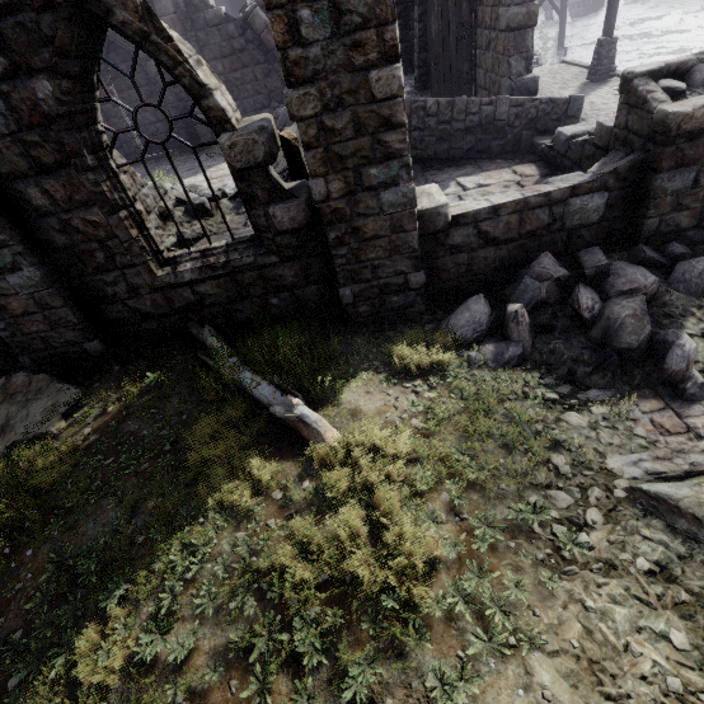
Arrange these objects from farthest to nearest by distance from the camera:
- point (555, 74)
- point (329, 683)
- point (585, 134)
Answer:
point (555, 74)
point (585, 134)
point (329, 683)

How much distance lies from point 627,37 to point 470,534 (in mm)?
41331

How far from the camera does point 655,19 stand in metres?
32.7

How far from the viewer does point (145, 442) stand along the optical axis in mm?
5344

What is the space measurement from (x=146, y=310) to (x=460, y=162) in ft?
27.4

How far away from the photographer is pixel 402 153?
17.3 ft

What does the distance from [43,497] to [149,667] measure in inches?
111

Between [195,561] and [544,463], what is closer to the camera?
[195,561]

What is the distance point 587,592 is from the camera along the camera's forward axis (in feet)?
10.9

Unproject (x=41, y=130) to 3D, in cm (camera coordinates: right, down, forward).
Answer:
(-373, -265, 510)

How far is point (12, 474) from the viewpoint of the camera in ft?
17.6

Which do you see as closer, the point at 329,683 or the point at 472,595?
the point at 329,683

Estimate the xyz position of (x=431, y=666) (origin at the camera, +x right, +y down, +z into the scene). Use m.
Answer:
(0.62, 2.45, 3.03)

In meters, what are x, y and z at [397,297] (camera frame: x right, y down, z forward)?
(0.74, -0.86, 6.64)

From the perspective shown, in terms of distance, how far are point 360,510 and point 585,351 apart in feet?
12.4

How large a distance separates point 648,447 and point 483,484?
1.95m

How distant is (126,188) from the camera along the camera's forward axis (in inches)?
232

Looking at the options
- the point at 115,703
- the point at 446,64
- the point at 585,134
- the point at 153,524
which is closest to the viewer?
the point at 115,703

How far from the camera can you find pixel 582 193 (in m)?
6.10

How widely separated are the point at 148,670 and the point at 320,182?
5459 mm

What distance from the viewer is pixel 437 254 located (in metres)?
6.57

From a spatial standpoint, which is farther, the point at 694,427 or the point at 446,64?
the point at 446,64

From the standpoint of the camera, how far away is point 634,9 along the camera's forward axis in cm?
3628
